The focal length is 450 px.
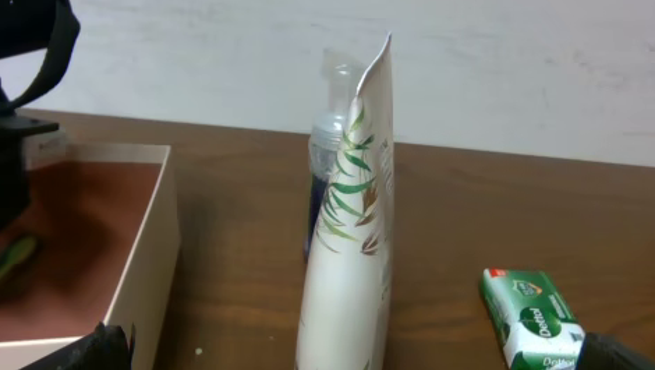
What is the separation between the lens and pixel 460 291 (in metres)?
0.371

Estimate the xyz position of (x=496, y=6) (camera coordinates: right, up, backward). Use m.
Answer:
(0.201, 0.211, -0.530)

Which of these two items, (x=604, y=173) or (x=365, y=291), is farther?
(x=604, y=173)

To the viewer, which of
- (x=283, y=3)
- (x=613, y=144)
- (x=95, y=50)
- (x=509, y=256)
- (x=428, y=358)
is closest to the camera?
(x=428, y=358)

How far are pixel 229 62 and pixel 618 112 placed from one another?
51.7 cm

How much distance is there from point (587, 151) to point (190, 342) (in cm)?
57.7

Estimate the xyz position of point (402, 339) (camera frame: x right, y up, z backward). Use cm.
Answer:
(5.4, -11.2, -32.0)

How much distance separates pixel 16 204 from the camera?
10.30 inches

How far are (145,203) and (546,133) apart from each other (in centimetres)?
51.6

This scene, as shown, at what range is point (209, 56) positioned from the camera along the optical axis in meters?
0.574

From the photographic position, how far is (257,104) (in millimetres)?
604

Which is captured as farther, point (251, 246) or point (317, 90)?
point (317, 90)

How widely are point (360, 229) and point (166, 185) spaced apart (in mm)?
184

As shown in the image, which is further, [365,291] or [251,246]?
[251,246]

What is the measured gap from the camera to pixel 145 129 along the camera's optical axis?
59.8cm

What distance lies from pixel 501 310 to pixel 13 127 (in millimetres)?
342

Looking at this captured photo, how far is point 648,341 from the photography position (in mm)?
334

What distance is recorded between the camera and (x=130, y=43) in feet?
1.867

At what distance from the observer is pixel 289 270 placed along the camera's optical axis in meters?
0.379

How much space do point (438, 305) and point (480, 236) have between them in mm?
117

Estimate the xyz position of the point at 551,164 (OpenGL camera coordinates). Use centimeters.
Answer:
(31.0, 2.9, -60.9)

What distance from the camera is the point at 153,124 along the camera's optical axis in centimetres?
60.9

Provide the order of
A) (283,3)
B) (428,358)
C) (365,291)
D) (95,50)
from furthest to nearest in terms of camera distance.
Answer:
(95,50) → (283,3) → (428,358) → (365,291)
